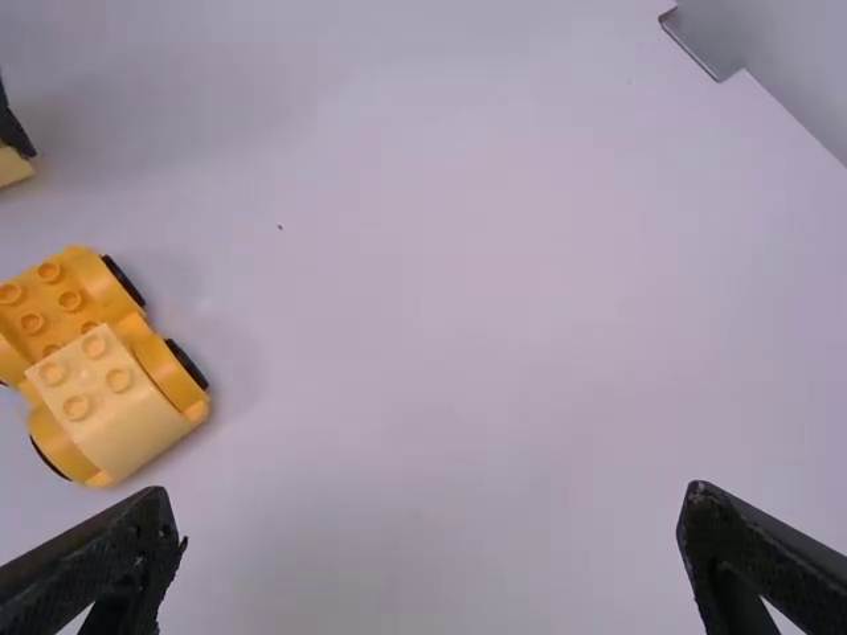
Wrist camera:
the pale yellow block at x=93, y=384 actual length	5.2 cm
